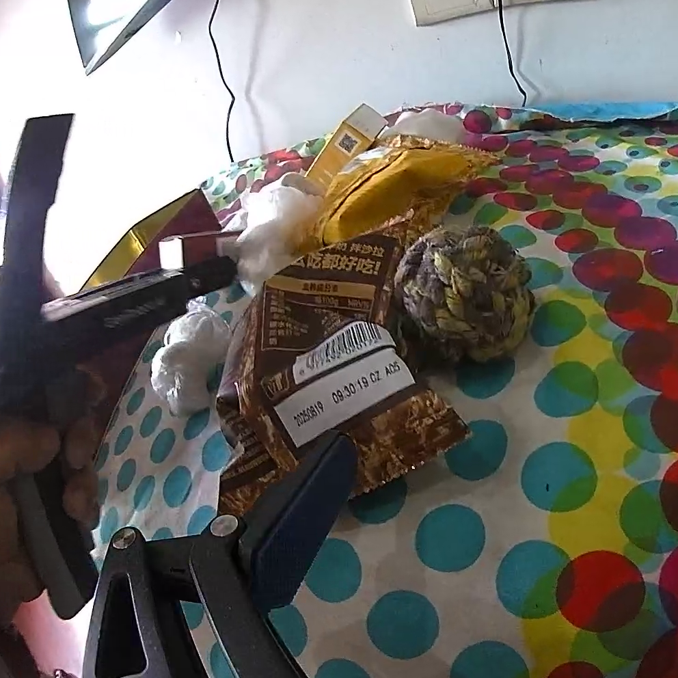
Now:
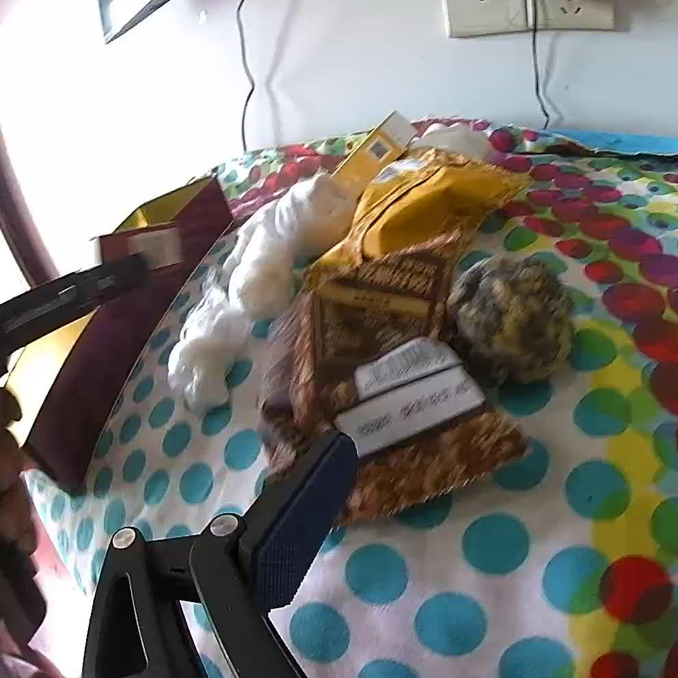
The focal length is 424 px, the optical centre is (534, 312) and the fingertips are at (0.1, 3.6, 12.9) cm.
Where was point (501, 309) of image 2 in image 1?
[442, 283]
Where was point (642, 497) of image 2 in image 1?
[610, 484]
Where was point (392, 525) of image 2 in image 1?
[351, 520]
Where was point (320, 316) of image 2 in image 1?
[266, 307]
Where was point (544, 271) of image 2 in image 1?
[490, 239]
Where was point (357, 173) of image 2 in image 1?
[329, 169]
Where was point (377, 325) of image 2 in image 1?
[324, 311]
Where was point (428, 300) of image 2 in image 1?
[376, 282]
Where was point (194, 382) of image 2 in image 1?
[176, 387]
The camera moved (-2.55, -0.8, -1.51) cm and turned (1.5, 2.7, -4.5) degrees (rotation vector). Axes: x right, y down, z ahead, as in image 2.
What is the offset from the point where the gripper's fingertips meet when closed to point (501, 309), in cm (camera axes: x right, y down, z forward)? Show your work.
Same point in image 1: (442, 283)
Lens distortion: small
Without the rotation = (442, 283) rotated by (-1.5, -2.7, 4.5) degrees = (423, 286)
Parallax in x = 423 − 501 = -78 px
Pixels from centre = 423 − 534 = -111 px
Depth = (focal length × move right − pixels from centre × move ahead) / parallax = (424 × (-2.55) − (-111) × (-1.51)) / (-78) = (-1081.2 − 167.61) / (-78) = -1248.81 / (-78) = 16.0 cm
Right of the camera = (x − centre x) × depth / focal length = (501 − 534) × 16.0 / 424 = -1.2 cm
Down from the camera = (y − centre y) × depth / focal length = (309 − 312) × 16.0 / 424 = -0.1 cm
Offset = (right, down, depth) − fingertips = (-1.2, -0.1, 16.0) − (0.1, 3.6, 12.9) = (-1.3, -3.7, 3.1) cm
Between the fingers? no
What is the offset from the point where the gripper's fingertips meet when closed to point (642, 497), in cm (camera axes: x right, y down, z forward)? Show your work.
Same point in image 1: (610, 484)
Lens distortion: too large to triangulate
Estimated depth ≈ 14.1 cm
Right of the camera ≈ 3.9 cm
Down from the camera ≈ 6.8 cm
Offset = (right, down, depth) − fingertips = (3.9, 6.8, 14.1) − (0.1, 3.6, 12.9) = (3.8, 3.2, 1.2) cm
Between the fingers? no
